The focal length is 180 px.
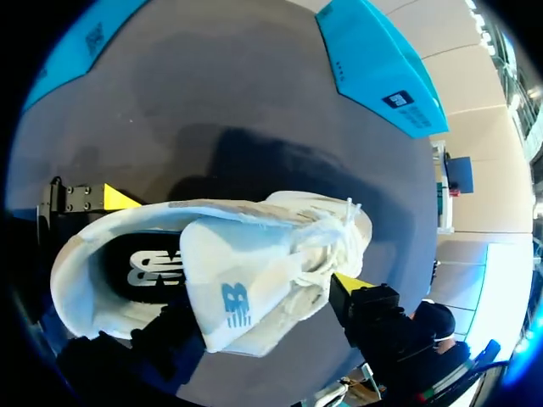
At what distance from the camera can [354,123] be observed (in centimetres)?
27.0

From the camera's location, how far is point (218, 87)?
162 mm

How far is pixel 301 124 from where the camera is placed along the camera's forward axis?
0.216 metres

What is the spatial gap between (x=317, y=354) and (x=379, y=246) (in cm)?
23.7

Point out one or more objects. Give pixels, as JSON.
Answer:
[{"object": "tongue", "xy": [242, 289]}]

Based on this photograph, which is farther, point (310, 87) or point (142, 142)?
point (310, 87)

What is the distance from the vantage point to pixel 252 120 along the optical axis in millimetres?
183

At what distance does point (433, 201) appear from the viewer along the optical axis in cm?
53.6

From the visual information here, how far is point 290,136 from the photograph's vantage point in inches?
8.17

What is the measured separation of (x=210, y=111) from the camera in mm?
160

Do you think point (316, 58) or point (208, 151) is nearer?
point (208, 151)

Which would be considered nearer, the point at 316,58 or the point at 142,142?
the point at 142,142

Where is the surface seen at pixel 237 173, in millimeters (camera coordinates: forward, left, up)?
(177, 48, 36)

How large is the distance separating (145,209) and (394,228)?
0.417m

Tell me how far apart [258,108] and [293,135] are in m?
0.055

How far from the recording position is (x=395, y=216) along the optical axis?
0.339m

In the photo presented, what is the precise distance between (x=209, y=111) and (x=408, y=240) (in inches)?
19.95

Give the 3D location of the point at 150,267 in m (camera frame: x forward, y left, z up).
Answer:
(0.101, 0.100, -0.044)
